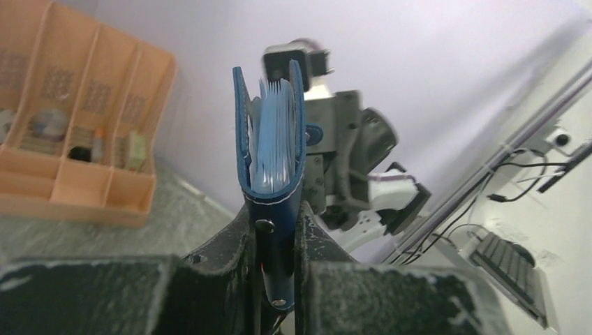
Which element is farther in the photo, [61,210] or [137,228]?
[137,228]

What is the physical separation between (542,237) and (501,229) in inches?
4.78

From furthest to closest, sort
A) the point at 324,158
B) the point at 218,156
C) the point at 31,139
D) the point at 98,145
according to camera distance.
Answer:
the point at 218,156 → the point at 98,145 → the point at 31,139 → the point at 324,158

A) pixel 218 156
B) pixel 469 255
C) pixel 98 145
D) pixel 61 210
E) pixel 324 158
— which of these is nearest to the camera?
pixel 324 158

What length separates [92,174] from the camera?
22.51 inches

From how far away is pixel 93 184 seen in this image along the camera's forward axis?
582 millimetres

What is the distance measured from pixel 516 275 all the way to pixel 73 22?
105.5 cm

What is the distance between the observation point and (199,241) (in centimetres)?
69.2

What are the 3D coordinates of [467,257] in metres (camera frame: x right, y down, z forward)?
(0.341, 0.174, 0.591)

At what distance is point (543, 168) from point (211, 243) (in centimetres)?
72.3

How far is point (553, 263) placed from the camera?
95.1cm

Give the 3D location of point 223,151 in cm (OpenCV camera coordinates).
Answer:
(-19.6, -5.0, 82.7)

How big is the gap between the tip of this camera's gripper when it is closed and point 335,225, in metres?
0.252

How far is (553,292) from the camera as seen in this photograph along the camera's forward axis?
38.83 inches

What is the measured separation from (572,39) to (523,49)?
93 mm

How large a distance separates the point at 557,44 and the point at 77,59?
1066 mm

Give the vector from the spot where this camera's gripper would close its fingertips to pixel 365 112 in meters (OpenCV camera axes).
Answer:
(0.085, -0.082, 0.190)

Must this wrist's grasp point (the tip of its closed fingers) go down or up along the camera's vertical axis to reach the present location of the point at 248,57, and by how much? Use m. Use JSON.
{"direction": "up", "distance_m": 0.289}

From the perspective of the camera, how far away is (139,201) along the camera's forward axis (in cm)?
63.4

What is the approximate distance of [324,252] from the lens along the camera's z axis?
0.082 m

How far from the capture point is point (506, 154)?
658 millimetres

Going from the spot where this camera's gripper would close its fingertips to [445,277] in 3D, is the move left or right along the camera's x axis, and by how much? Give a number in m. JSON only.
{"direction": "right", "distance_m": 0.023}

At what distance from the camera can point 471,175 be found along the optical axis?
0.715 meters

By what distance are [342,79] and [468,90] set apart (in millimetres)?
297

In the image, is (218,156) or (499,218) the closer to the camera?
(218,156)

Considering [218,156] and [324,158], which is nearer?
[324,158]

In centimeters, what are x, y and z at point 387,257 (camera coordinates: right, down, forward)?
(25.1, 24.0, 82.2)
